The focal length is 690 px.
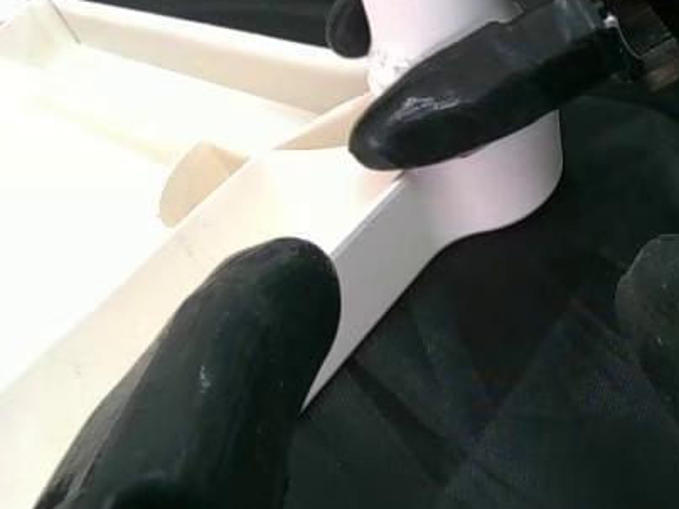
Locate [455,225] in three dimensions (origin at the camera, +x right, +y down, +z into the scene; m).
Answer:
(0.037, -0.009, 0.214)

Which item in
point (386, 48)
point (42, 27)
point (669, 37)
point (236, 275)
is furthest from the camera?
point (42, 27)

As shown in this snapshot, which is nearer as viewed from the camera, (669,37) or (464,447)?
(669,37)

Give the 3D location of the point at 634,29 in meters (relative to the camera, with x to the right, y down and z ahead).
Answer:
(0.065, -0.050, 0.141)

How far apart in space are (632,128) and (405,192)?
0.295 feet

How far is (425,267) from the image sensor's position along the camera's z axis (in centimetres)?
22.3

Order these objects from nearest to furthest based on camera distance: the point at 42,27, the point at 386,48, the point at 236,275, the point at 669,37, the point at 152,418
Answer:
1. the point at 152,418
2. the point at 236,275
3. the point at 669,37
4. the point at 386,48
5. the point at 42,27

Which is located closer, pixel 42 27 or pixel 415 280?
pixel 415 280

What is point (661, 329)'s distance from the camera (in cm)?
8.4

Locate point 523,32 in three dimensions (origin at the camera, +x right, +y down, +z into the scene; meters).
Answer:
(0.041, -0.050, 0.148)

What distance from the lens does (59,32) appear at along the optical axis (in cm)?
37.1

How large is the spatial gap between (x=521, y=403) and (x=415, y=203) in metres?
0.066

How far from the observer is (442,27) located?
0.550ft

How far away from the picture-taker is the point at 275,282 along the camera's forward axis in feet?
0.280

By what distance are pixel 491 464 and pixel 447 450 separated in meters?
0.013

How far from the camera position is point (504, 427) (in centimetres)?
18.1

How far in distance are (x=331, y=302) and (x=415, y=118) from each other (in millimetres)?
72

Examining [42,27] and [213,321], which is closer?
[213,321]

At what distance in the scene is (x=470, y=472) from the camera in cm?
17.7

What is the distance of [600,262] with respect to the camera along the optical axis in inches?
7.85

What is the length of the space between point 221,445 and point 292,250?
0.036 metres

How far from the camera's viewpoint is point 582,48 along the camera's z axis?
0.141m

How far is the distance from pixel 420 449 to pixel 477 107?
0.095m
